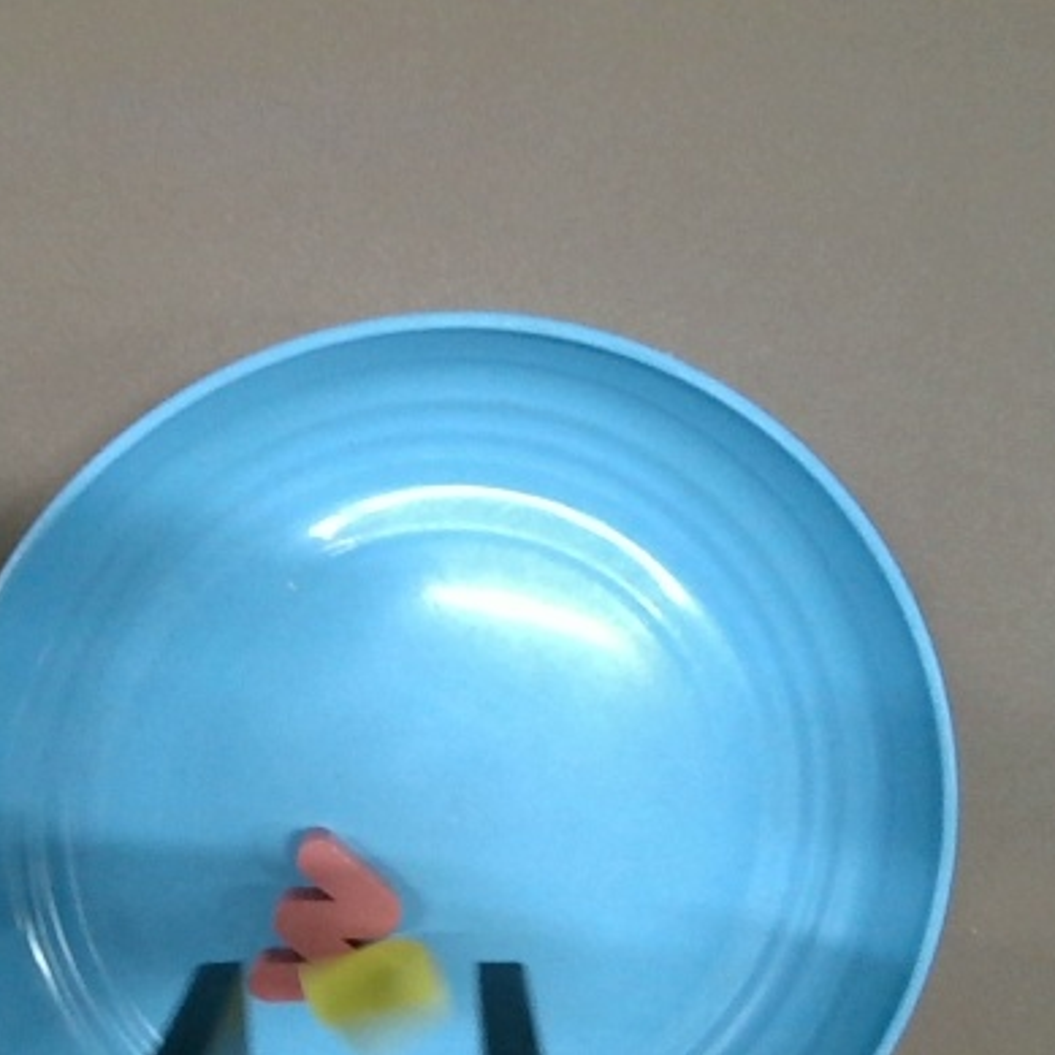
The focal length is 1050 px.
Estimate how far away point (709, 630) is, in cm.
21.7
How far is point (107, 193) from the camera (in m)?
0.201
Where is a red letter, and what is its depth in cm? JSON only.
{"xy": [321, 920], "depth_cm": 20.9}
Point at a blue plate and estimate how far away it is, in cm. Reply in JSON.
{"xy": [641, 657], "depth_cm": 21.7}
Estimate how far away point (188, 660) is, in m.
0.205
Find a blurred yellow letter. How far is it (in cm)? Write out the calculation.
Location: (375, 988)
Endpoints: (312, 1015), (442, 975)
Span in the image = √((442 − 312)² + (1015 − 975)²) = 136 px
Actual span ≈ 2.7 cm
Distance from the camera = focal length × actual span ÷ span in the image = 1050 × 2.7 ÷ 136 = 20.8 cm
